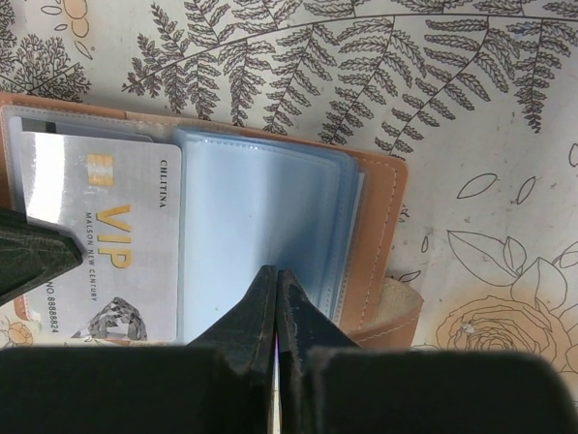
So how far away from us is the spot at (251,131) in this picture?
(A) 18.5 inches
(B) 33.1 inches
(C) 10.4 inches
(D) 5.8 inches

(D)

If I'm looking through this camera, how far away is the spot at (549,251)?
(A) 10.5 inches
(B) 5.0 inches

(B)

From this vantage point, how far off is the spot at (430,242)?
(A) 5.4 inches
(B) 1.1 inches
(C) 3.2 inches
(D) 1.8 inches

(A)

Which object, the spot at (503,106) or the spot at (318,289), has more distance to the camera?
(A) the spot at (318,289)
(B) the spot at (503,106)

(A)

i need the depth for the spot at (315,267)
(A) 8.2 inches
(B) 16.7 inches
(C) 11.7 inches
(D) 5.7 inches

(D)

